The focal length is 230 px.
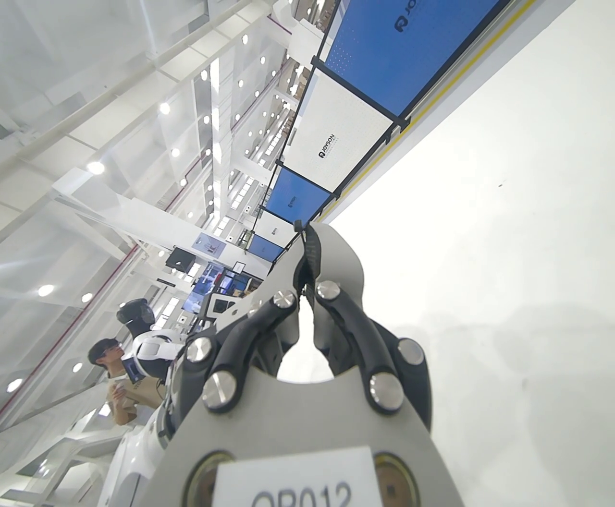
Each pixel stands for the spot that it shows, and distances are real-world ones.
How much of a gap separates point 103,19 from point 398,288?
6.413 m

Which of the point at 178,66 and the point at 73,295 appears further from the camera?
the point at 73,295

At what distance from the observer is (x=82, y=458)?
4.619 metres

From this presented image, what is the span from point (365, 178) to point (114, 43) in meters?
5.524

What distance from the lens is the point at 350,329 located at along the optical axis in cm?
8.3

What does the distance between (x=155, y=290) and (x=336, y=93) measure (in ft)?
23.441

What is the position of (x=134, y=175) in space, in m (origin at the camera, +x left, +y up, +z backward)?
(4.268, 1.561, -5.136)

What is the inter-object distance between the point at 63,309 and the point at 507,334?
8.117 metres

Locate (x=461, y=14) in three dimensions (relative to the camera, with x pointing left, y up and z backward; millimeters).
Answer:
(-990, 1492, -1431)

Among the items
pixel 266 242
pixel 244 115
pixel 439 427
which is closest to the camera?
pixel 439 427

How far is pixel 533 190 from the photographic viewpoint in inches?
7.55

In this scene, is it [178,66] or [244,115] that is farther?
[244,115]

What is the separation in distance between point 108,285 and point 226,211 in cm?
367.5

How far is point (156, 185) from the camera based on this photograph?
19.280 feet

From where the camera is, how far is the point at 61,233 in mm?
4407

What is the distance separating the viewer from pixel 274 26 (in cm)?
625.6

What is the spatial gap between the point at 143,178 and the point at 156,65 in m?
2.520

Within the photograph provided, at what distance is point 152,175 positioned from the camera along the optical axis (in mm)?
5591

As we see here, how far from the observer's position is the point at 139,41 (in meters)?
4.316

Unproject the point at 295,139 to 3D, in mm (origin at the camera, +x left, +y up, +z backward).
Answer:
(185, 1181, -2544)

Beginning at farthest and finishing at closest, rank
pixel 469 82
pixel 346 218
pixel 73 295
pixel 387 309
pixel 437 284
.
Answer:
pixel 73 295 > pixel 469 82 > pixel 346 218 > pixel 387 309 > pixel 437 284

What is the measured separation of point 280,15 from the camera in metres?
5.897
